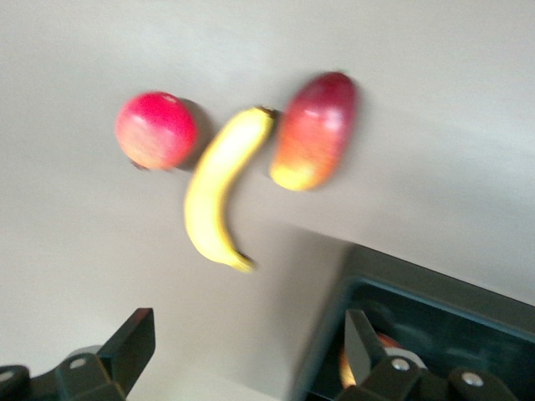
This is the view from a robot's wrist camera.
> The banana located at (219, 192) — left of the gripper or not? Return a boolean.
True
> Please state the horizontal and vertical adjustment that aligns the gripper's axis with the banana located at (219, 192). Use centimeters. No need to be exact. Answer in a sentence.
In the gripper's frame, pointing the fingers straight at the banana located at (219, 192) calls for a shift of 5 centimeters to the left and 6 centimeters up.
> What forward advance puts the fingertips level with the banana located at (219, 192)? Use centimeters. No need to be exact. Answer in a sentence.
The axial distance from the jaws to the banana located at (219, 192) is 19 centimeters.
